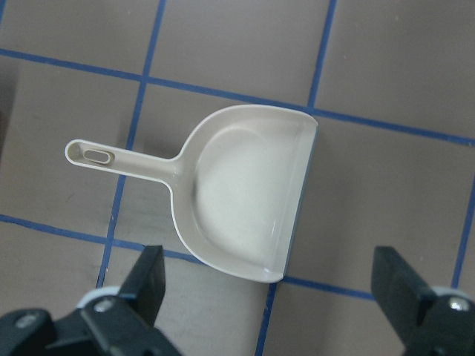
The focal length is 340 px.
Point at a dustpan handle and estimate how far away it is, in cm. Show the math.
Pixel: (84, 153)
Edges: (64, 150), (178, 173)
Span in pixels = √((178 − 64)² + (173 − 150)²) = 116 px
Physical span ≈ 14.7 cm
Distance = focal length × physical span / span in pixels = 340 × 14.7 / 116 = 43.1 cm
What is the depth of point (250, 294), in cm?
47.0
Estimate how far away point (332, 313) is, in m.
0.463
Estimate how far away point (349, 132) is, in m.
0.479
